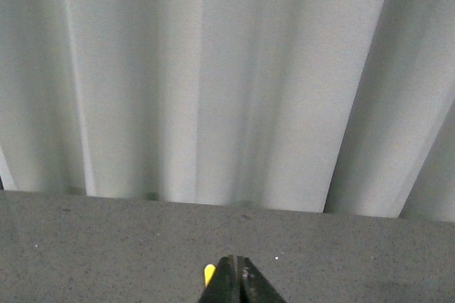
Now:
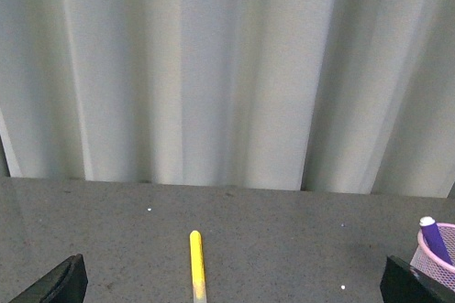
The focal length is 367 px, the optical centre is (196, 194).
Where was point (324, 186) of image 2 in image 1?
[348, 208]
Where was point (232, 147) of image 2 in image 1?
[250, 163]
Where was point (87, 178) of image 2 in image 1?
[88, 193]
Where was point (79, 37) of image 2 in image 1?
[81, 39]
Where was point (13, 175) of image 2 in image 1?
[6, 188]
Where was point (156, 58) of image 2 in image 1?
[169, 64]
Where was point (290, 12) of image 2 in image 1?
[328, 17]
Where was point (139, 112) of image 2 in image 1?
[148, 123]
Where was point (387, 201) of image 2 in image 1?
[419, 228]
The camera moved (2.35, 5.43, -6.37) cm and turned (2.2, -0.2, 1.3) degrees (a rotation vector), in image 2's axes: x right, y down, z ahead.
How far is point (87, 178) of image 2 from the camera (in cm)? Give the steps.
Same point in image 1: (88, 193)
Lens distortion: small
With the camera's turn undone = (88, 193) rotated by (-2.2, 0.2, -1.3) degrees = (89, 210)
Disparity in y = 210 - 178 = 32 px
Pixels from centre = 210 - 194 = 16 px
Depth = (focal length * move down - pixels from centre * move ahead) / disparity = (367 * 5.43 - 16 * (-6.37)) / 32 = (1992.81 - (-101.92)) / 32 = 2094.73 / 32 = 65.5 cm
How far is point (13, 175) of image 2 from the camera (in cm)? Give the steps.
Same point in image 1: (6, 188)
Lens distortion: small
With the camera's turn undone = (6, 188) rotated by (-2.2, 0.2, -1.3) degrees = (8, 206)
Disparity in y = 206 - 175 = 31 px
Pixels from centre = 206 - 194 = 12 px
Depth = (focal length * move down - pixels from centre * move ahead) / disparity = (367 * 5.43 - 12 * (-6.37)) / 31 = (1992.81 - (-76.44)) / 31 = 2069.25 / 31 = 66.8 cm
